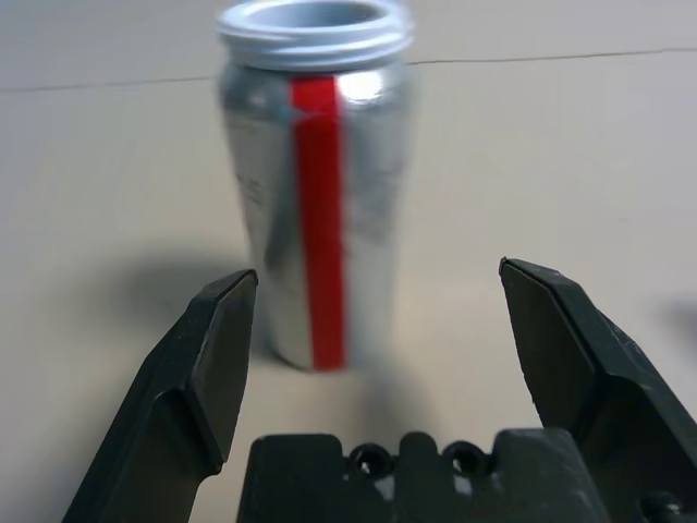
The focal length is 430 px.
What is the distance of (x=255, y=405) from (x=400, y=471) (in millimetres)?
102

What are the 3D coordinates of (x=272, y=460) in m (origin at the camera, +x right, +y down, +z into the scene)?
(-0.011, 0.029, 0.062)

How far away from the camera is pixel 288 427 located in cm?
14.4

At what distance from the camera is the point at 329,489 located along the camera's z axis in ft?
0.190

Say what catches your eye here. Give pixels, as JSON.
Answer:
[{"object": "bottle", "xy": [314, 207]}]

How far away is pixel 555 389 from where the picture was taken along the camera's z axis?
92 mm

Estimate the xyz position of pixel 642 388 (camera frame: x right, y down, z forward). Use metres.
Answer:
(0.049, 0.021, 0.072)

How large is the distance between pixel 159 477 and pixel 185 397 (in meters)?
0.014

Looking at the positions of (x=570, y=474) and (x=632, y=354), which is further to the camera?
(x=632, y=354)

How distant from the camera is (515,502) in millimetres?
55

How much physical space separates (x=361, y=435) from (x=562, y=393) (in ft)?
0.241

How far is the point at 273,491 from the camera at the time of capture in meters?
0.058

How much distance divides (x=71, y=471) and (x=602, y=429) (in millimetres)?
148

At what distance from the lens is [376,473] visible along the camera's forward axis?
62 mm

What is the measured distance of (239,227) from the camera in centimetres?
23.3

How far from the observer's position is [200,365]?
0.082 meters
